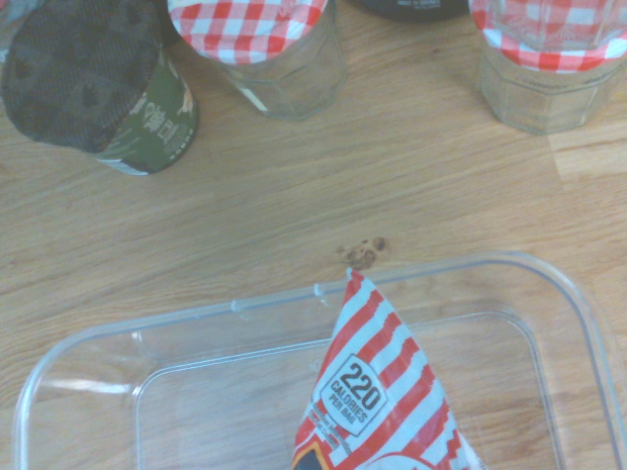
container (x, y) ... (235, 307)
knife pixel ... Not in the image.
